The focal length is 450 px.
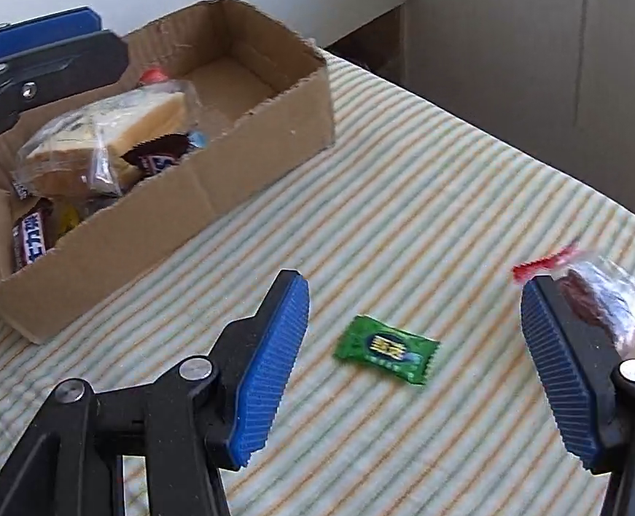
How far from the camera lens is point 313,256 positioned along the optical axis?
252mm

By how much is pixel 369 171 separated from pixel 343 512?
0.649 feet

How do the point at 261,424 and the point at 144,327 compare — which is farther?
the point at 144,327

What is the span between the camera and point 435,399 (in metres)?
0.20

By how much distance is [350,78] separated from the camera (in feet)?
1.08

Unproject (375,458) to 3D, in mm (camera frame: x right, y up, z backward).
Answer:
(22, -93, -192)

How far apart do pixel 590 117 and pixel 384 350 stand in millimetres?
518

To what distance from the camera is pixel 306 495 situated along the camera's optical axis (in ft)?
0.61

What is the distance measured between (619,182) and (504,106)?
21.9cm

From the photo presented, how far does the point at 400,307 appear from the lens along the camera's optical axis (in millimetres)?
228

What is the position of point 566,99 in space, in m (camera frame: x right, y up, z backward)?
(0.348, 0.216, -0.531)

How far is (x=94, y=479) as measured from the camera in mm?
65

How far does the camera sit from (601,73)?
46.0 centimetres

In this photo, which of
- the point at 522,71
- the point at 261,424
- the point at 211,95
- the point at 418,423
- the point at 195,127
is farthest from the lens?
the point at 522,71

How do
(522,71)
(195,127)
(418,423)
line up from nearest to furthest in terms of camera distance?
(418,423)
(195,127)
(522,71)

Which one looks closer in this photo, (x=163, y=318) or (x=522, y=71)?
(x=163, y=318)

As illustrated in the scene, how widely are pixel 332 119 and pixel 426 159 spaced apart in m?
0.07

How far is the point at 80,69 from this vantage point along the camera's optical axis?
123mm

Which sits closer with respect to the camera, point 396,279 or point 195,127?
point 396,279

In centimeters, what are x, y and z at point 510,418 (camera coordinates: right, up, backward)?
(8.5, -7.9, -18.8)

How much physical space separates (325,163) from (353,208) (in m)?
0.04

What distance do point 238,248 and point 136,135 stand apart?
0.09m

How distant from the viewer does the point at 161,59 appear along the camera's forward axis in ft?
1.10
